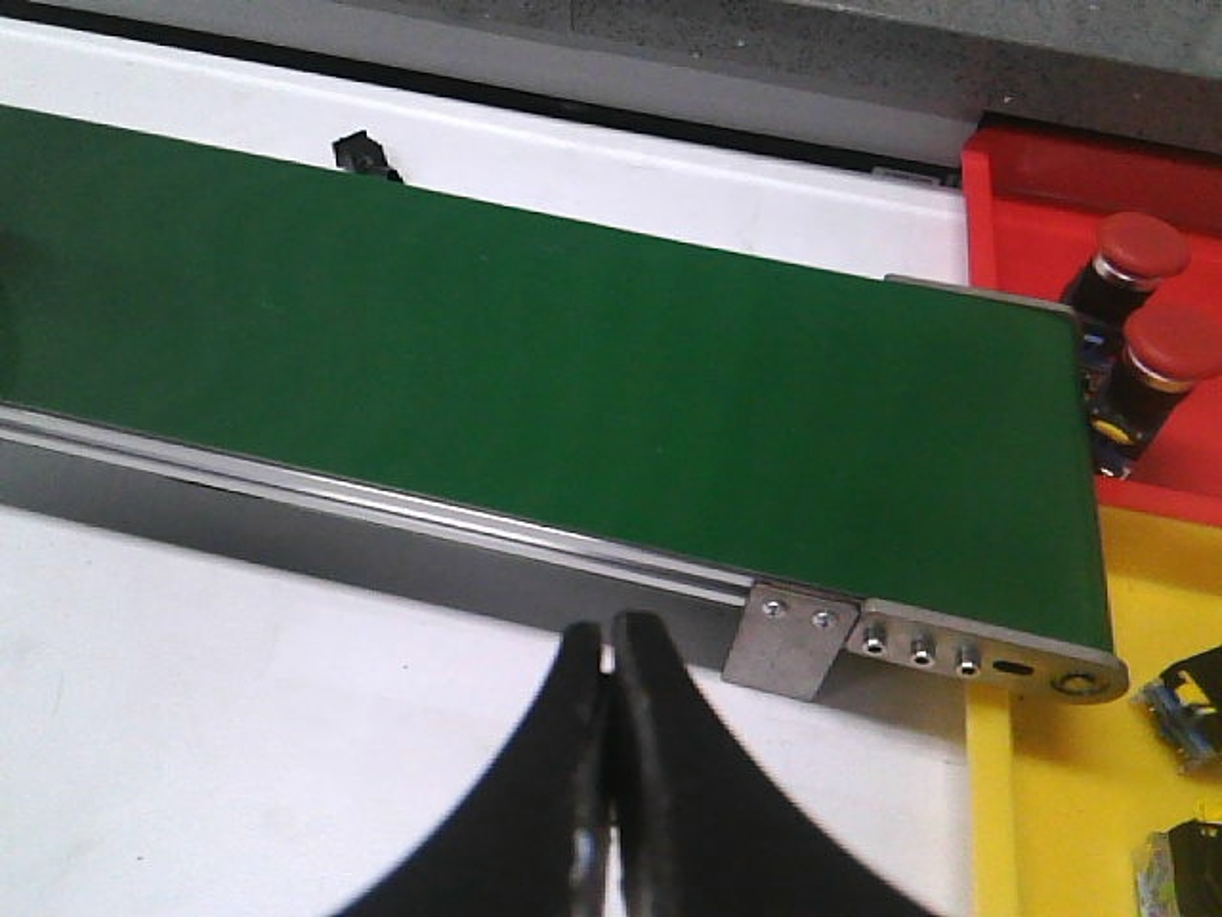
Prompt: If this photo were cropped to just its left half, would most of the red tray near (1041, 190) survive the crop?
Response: no

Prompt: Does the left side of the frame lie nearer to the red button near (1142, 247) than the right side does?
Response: no

